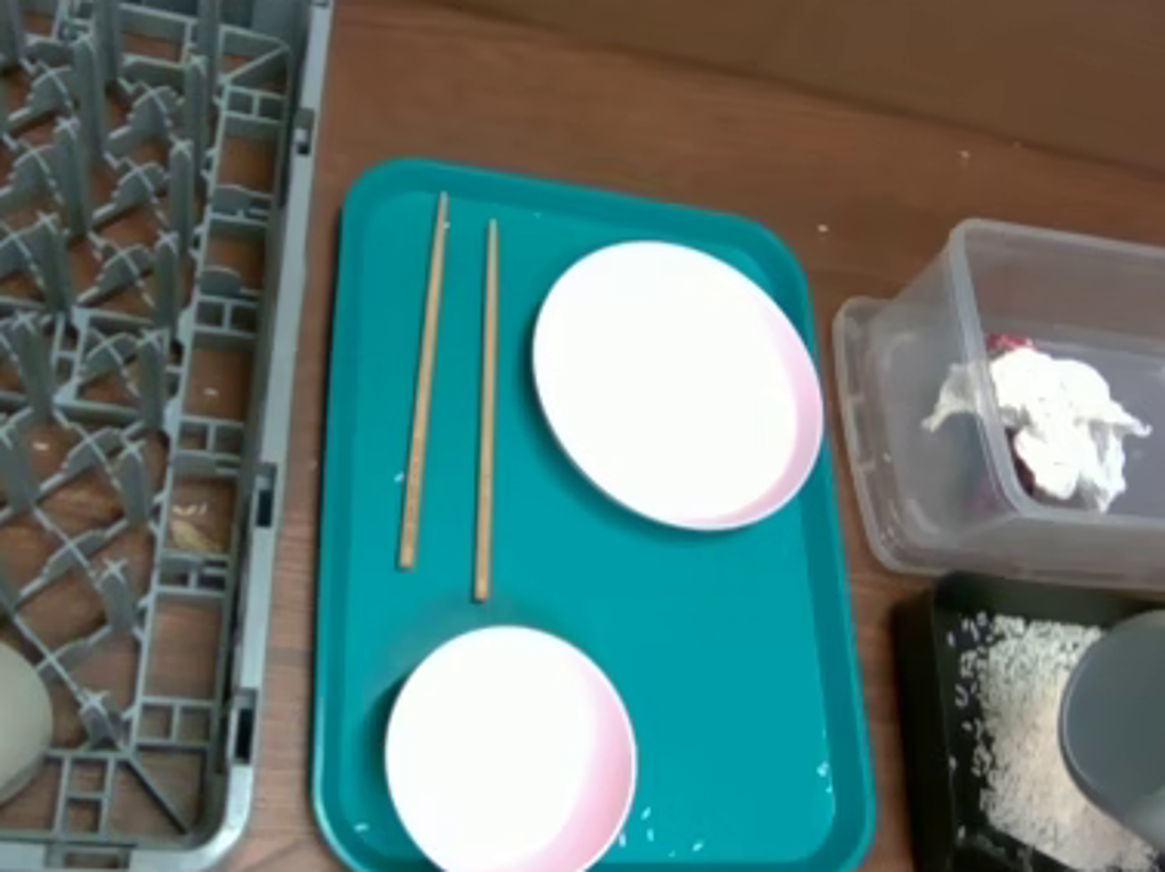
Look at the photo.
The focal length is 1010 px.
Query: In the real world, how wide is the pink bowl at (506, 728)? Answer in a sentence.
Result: The true width of the pink bowl at (506, 728) is 118 mm.
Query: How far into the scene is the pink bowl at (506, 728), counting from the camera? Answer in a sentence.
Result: The camera's distance to the pink bowl at (506, 728) comes out to 483 mm.
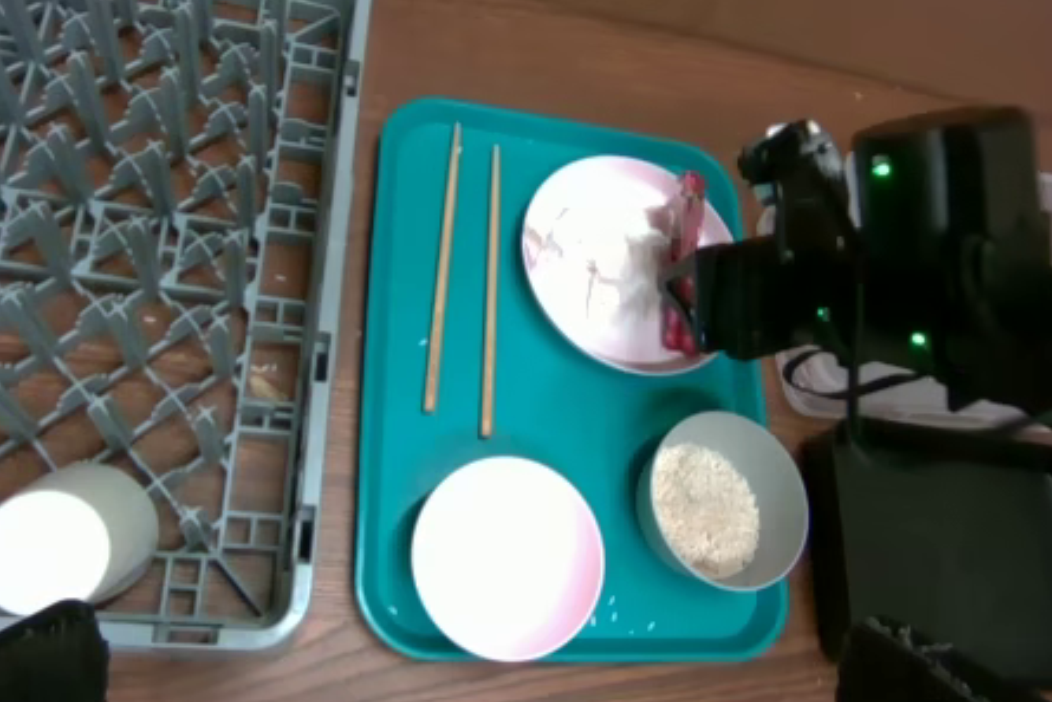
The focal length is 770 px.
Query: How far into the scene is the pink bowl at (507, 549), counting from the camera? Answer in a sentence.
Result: The camera's distance to the pink bowl at (507, 549) comes out to 482 mm.
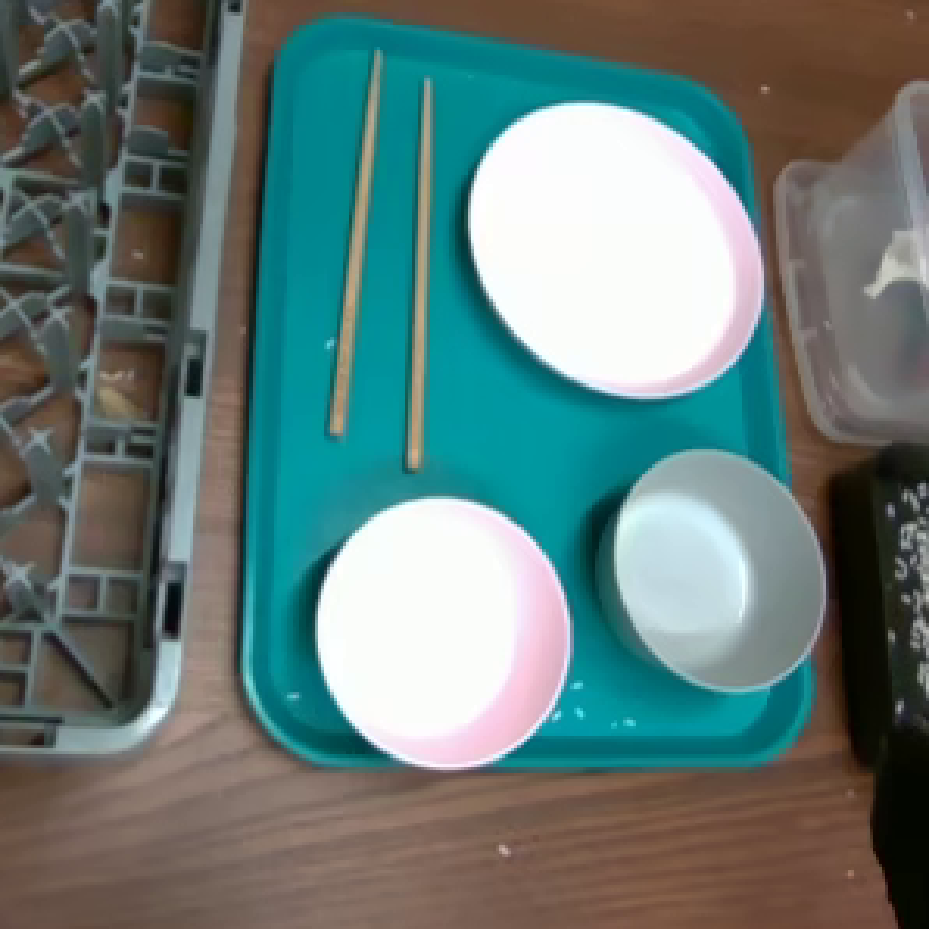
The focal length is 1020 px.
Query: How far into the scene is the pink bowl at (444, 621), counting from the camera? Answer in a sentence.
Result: The camera's distance to the pink bowl at (444, 621) comes out to 479 mm.
